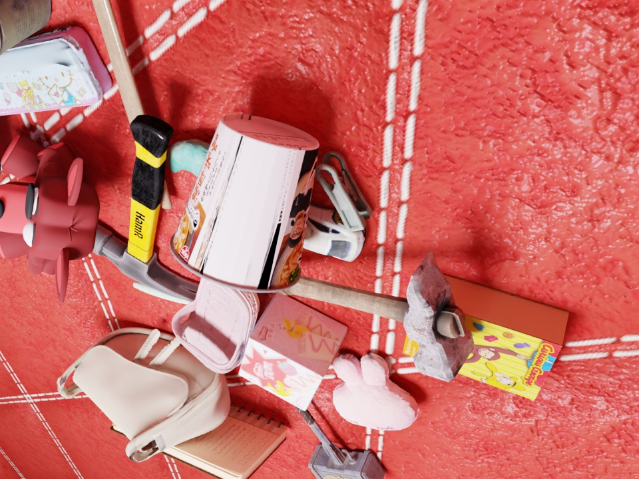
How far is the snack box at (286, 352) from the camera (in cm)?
72.5
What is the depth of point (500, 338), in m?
0.56
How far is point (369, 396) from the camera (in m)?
0.71
